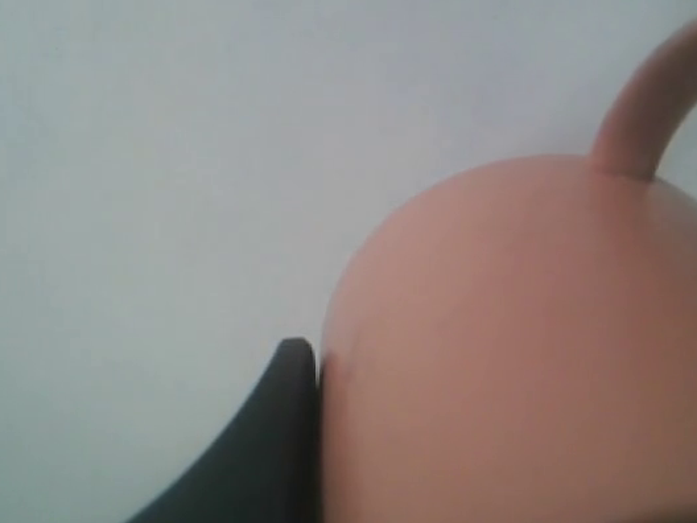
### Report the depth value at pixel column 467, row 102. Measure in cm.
14.1 cm

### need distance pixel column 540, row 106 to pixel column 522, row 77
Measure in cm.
0.8 cm

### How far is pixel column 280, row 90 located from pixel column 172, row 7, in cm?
2.7 cm

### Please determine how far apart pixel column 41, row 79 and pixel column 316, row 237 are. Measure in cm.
6.6 cm

